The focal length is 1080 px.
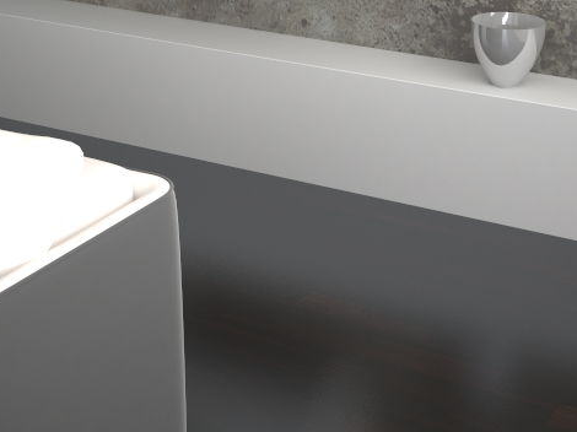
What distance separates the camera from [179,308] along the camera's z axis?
1761 millimetres

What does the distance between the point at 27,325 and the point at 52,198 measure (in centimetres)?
16

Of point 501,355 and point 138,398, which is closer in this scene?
point 138,398

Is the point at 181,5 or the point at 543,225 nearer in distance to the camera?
the point at 543,225

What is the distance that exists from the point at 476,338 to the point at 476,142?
0.72m

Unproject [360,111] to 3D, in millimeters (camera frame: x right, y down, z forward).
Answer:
(215, -314, 3244)

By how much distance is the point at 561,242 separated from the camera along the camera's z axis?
3012mm

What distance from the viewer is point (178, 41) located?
354cm

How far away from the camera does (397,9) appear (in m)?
3.37

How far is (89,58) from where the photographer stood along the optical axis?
147 inches

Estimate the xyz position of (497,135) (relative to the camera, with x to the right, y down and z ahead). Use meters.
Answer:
(0.59, -0.23, 3.03)

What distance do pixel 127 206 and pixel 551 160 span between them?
166 cm

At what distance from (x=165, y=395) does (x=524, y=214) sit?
1.59 meters

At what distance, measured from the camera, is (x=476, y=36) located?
9.84ft

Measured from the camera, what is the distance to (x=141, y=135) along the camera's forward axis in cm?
373

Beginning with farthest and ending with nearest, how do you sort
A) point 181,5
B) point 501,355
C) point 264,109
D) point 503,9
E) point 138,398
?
point 181,5, point 264,109, point 503,9, point 501,355, point 138,398

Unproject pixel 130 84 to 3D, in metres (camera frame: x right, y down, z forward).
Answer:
(-0.52, -0.44, 3.68)

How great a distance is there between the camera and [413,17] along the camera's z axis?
132 inches

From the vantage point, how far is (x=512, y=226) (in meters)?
3.11

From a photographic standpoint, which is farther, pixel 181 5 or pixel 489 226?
pixel 181 5

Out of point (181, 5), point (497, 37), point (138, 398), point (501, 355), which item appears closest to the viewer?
point (138, 398)

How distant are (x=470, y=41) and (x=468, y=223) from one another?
1.90 ft

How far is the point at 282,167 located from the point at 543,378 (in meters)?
1.33
